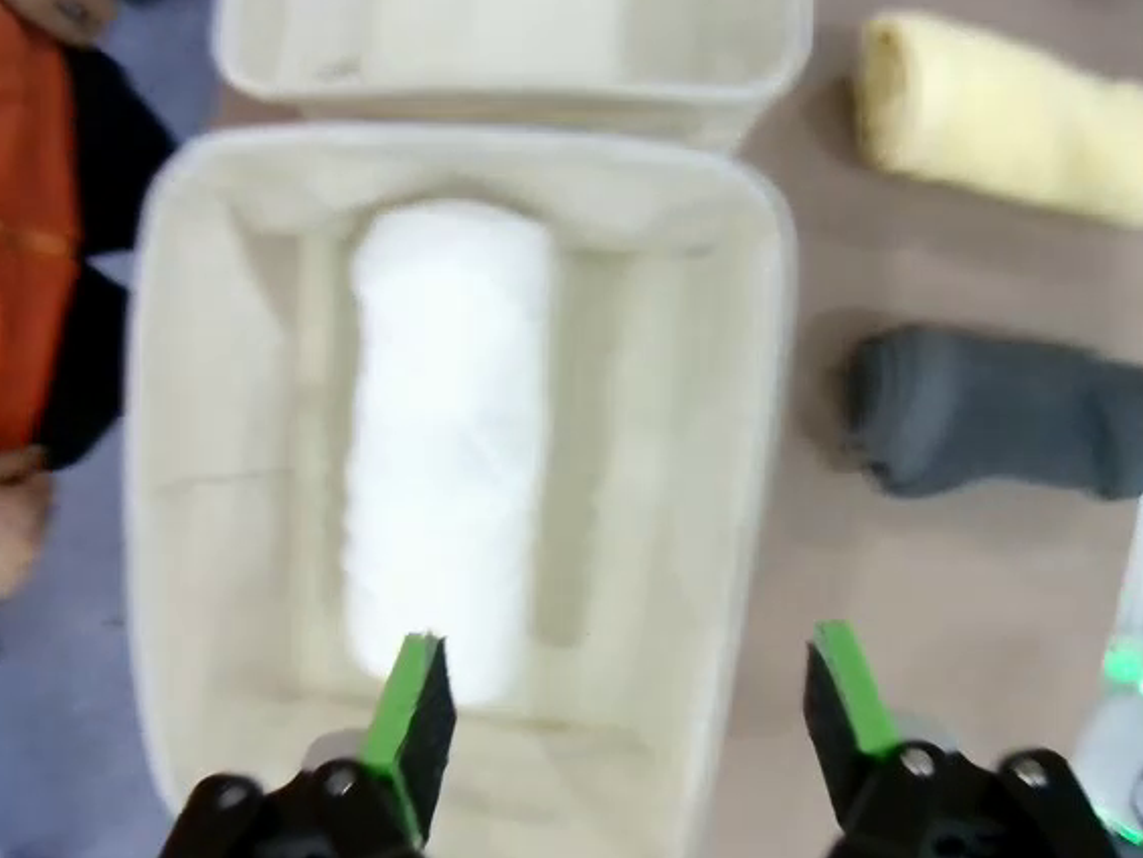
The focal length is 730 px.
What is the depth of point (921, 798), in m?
0.09
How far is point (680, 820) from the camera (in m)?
0.26
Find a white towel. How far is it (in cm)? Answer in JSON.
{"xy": [448, 444], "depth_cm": 28.8}
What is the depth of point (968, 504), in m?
0.39
